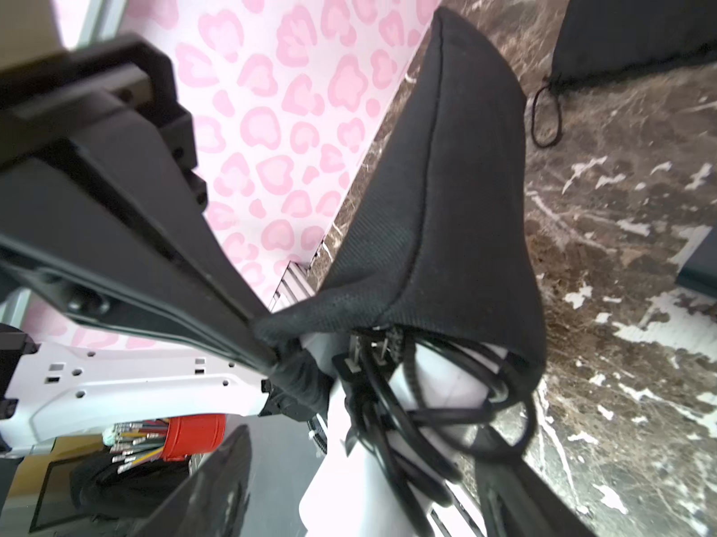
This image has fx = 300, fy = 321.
<question>how far is point (676, 68) from point (103, 405) in real life</question>
<answer>558 millimetres</answer>
<question>Depth order question: does point (63, 101) come after point (584, 503) going away from the camera?</question>
<answer>no</answer>
<question>Is point (84, 144) nearer the camera than point (42, 418) is?</question>
<answer>yes</answer>
<question>Along the viewing direction, how far away is point (103, 405)?</question>
<answer>250 millimetres</answer>
<question>In this picture, how far from the camera is point (676, 68)?</question>
<answer>260 millimetres</answer>
